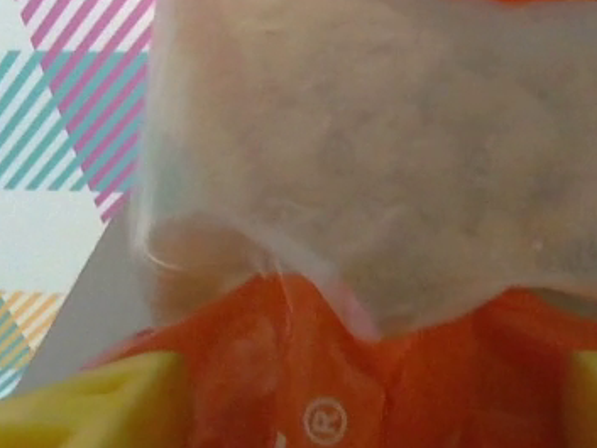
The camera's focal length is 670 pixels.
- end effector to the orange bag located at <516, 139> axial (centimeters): 4.4
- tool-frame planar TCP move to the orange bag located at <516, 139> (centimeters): 2.7 to the right, then 1.8 up
